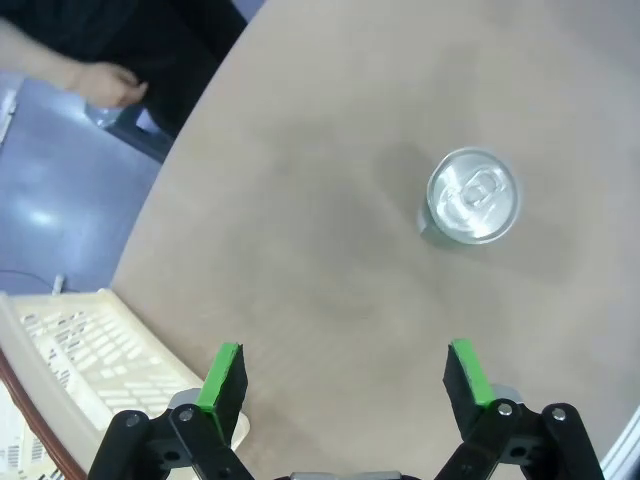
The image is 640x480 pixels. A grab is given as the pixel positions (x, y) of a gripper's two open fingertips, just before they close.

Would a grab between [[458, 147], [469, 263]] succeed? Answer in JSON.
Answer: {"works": true}

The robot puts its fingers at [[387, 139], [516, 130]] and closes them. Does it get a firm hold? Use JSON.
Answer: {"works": false, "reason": "misses"}

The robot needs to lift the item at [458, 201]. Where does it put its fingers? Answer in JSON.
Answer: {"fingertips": [[421, 167], [512, 243]]}

